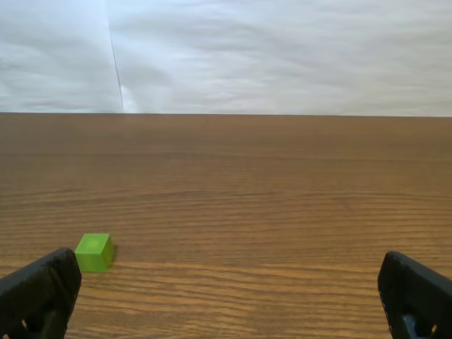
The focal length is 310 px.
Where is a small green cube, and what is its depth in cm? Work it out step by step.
Position in the image: (95, 250)
Endpoints: (94, 234), (94, 271)
Span in pixels = 271 - 234 = 37 px
Actual span: about 3.6 cm
Depth = focal length * actual span / span in pixels = 310 * 3.6 / 37 = 30.2 cm
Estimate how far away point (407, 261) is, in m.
0.09
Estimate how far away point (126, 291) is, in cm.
28.3
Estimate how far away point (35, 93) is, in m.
0.62
